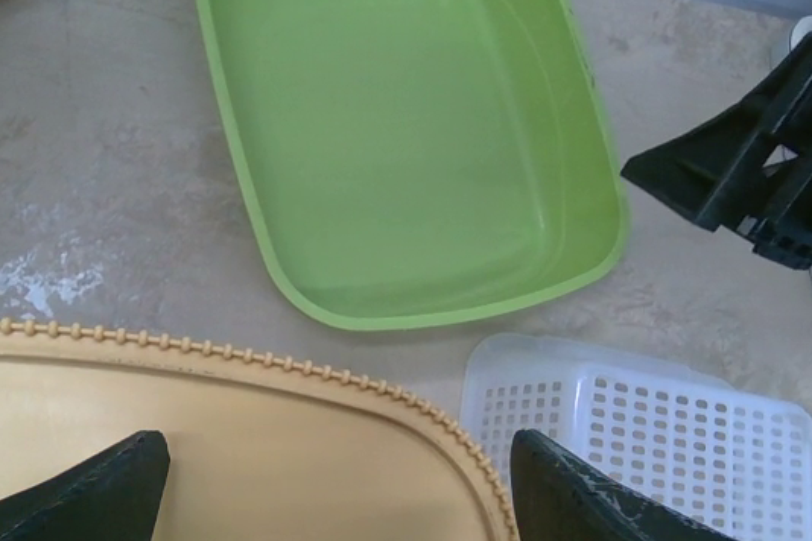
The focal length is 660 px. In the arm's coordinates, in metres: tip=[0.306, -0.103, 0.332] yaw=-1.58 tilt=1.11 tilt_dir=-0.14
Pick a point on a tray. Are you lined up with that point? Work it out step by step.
Tray: at (406, 99)
Spot straight below the gripper: (324, 447)
Offset right in the picture ≈ 0.119 m
Offset up in the picture ≈ 0.309 m
Picture right, in the arm's axes = (cos(yaw), sin(yaw)) = (cos(-1.58), sin(-1.58)) = (-0.009, -1.000)
Picture up, in the arm's axes = (-sin(yaw), cos(yaw)) = (1.000, -0.009)
Move = offset right × picture right + offset up × picture up = 0.119 × (-0.009, -1.000) + 0.309 × (1.000, -0.009) = (0.308, -0.122) m
Goal = tip + move = (0.306, -0.103) + (0.308, -0.122) = (0.614, -0.225) m
Length of the move = √(0.308² + (-0.122)²) = 0.331 m
Lined up (within 0.02 m)? 0.331 ≥ 0.02, so no
